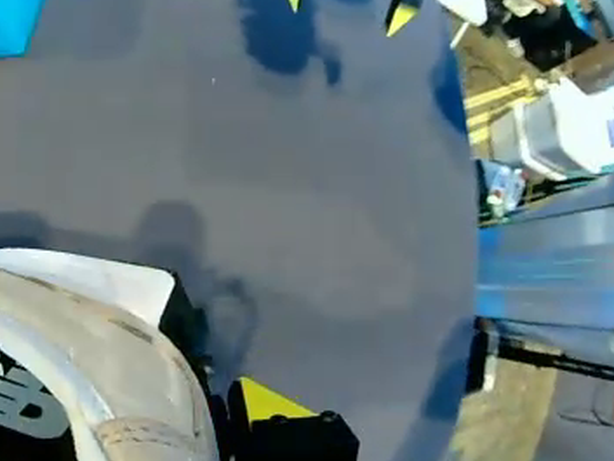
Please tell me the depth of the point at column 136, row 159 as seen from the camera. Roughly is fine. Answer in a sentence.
The distance from the camera to the point at column 136, row 159 comes out to 36 cm.
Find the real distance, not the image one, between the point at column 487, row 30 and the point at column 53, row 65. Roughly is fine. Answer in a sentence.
A string stretched from the point at column 487, row 30 to the point at column 53, row 65 would measure 231 cm.
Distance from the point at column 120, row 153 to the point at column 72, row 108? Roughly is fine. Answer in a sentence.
The 3D distance between the point at column 72, row 108 and the point at column 120, row 153 comes to 8 cm.
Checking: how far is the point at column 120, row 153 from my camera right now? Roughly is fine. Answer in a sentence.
The camera depth at the point at column 120, row 153 is 35 cm.
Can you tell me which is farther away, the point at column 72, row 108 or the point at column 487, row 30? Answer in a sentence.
Depth comparison of the point at column 72, row 108 and the point at column 487, row 30: the farther is the point at column 487, row 30.
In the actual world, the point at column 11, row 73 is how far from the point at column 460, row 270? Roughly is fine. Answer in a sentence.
The distance separating the point at column 11, row 73 and the point at column 460, row 270 is roughly 65 cm.
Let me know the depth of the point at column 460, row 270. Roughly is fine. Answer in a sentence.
The z-distance from the camera to the point at column 460, row 270 is 50 cm.
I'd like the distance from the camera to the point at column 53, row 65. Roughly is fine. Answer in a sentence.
The point at column 53, row 65 appears at a camera distance of 33 cm.
